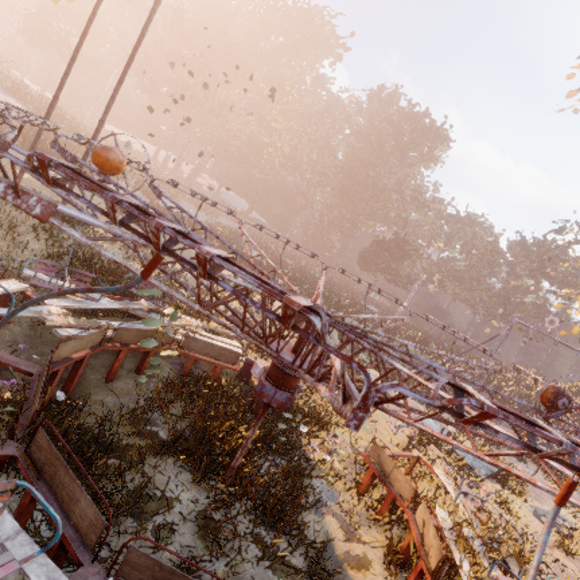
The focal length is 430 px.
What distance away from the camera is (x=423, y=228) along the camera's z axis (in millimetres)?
65011

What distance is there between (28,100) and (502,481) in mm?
49619

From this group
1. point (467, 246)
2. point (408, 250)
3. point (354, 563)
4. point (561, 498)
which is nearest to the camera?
point (561, 498)

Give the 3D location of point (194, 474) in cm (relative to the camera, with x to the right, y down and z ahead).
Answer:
(-155, 301, 717)

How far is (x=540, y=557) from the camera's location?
84.2 inches

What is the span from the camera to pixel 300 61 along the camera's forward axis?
67.3 m

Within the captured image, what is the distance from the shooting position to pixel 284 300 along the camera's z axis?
192cm

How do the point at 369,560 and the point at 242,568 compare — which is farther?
the point at 369,560

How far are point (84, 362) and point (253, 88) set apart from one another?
195ft

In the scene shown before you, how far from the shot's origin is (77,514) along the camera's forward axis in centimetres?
437

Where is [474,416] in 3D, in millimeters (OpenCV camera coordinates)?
(848, 578, 1961)

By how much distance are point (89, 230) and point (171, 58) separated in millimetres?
45354

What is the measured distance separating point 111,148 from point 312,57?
75291 millimetres

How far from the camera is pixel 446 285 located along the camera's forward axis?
214ft

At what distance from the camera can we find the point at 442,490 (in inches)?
461

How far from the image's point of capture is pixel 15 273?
1110 centimetres

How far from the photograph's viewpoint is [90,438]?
7.15m

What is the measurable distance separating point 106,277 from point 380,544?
9612mm

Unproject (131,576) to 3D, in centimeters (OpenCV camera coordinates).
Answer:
(-146, 265, 409)

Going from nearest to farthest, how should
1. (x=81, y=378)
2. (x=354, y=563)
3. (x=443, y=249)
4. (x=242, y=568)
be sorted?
(x=242, y=568) → (x=354, y=563) → (x=81, y=378) → (x=443, y=249)

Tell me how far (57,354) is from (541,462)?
6.61 meters

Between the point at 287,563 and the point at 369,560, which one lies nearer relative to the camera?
the point at 287,563

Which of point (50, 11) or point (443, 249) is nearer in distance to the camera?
point (50, 11)
